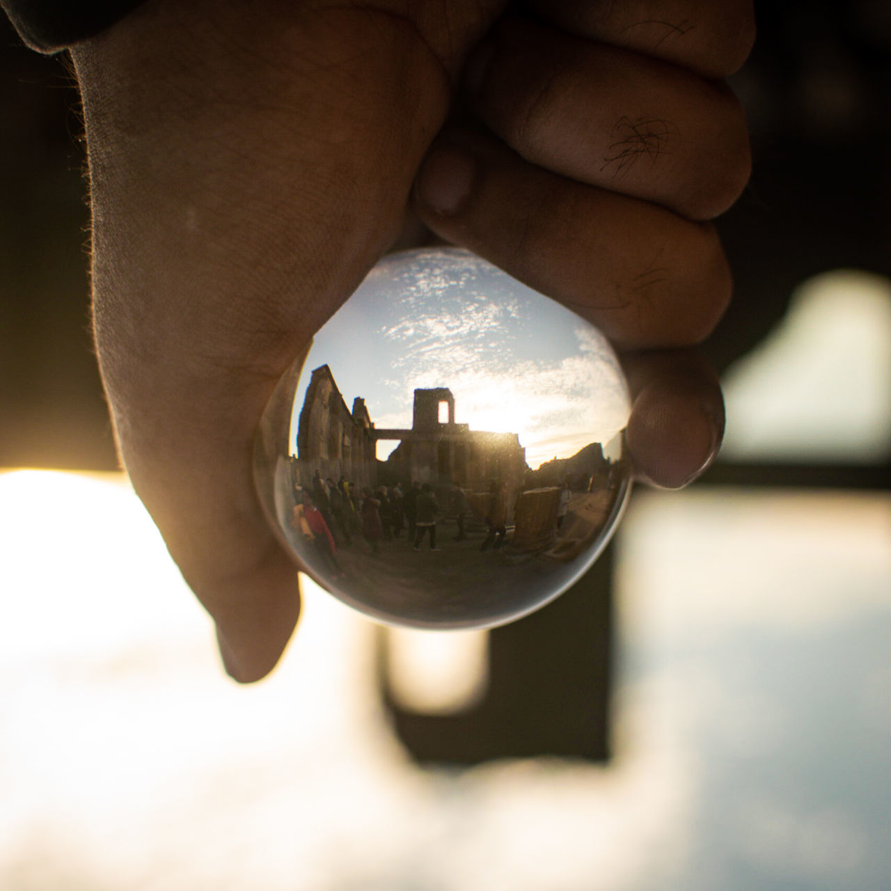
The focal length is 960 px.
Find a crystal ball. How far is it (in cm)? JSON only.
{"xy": [447, 446], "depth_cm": 14.8}
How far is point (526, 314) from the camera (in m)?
0.159
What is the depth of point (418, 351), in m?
0.150
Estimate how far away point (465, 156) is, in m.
0.179
